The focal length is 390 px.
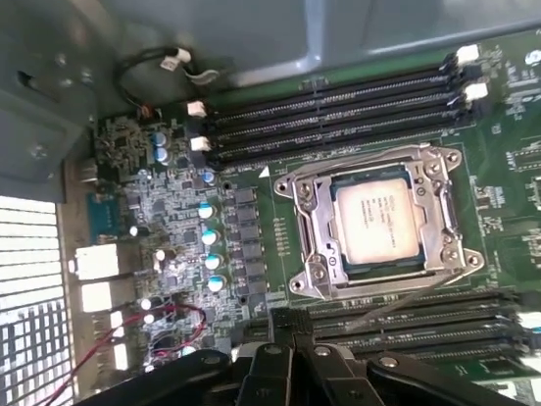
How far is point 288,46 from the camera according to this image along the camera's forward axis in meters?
0.202

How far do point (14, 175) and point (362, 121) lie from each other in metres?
0.176

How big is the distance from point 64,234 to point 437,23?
0.723ft

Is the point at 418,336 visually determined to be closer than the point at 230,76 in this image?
Yes

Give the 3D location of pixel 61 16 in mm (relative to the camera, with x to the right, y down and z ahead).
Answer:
(-80, -71, 145)

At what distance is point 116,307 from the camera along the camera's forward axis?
0.687 feet

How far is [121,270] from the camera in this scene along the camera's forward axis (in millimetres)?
203

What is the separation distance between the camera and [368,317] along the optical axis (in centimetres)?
20.7

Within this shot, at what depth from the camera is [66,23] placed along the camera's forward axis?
0.491 ft

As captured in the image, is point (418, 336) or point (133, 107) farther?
point (133, 107)

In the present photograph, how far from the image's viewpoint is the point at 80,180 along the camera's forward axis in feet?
0.697

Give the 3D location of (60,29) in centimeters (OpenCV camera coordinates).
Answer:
(-8.5, -7.0, 15.3)

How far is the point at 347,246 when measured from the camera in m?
0.208

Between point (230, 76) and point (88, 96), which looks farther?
point (230, 76)

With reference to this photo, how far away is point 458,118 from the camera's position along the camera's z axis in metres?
0.208

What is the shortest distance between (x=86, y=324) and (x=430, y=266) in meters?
0.186

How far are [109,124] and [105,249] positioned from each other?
8.4 cm
